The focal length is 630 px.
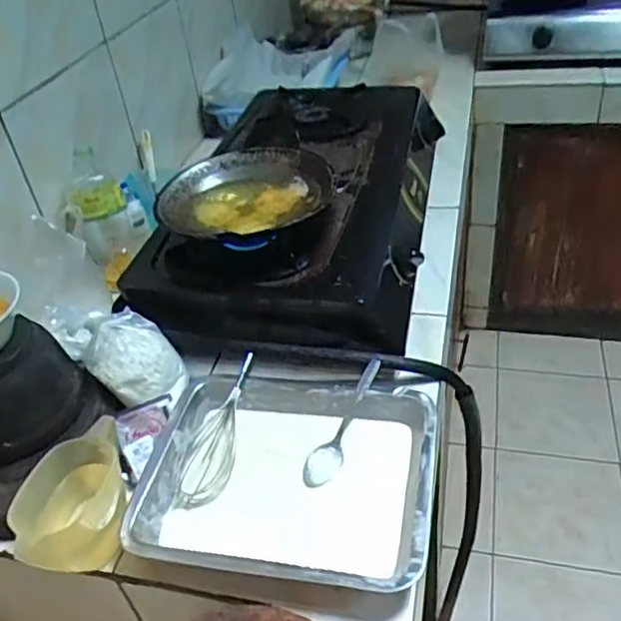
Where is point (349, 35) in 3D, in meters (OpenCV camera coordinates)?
(0.100, -0.698, 1.605)

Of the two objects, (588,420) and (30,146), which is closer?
(30,146)

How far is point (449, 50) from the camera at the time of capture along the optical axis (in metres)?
1.48

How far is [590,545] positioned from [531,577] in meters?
0.15

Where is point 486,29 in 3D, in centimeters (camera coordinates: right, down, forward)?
(42.9, -68.4, 153.7)

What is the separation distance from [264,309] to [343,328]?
10.4 centimetres

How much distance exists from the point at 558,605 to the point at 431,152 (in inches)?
37.53

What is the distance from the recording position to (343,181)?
0.94 m

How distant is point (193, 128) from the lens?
4.297 ft

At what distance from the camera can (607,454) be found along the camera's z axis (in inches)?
60.99

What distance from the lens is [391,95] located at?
1.16 metres

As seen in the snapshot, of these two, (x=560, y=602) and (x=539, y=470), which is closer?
(x=560, y=602)

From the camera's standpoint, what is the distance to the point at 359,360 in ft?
2.51

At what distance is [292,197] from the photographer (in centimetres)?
85.1

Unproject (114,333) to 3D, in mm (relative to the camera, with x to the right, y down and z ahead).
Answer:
(-225, 27, 724)

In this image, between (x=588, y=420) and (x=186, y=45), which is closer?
(x=186, y=45)

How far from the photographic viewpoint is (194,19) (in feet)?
4.17

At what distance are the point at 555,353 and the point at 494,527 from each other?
2.039 feet

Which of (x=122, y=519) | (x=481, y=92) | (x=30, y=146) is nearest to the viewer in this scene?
(x=122, y=519)

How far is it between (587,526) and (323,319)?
0.97m

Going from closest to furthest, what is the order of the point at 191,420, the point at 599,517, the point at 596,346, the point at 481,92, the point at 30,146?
the point at 191,420 → the point at 30,146 → the point at 599,517 → the point at 481,92 → the point at 596,346

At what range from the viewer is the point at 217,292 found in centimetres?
79.6

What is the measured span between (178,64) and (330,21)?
52.0 cm
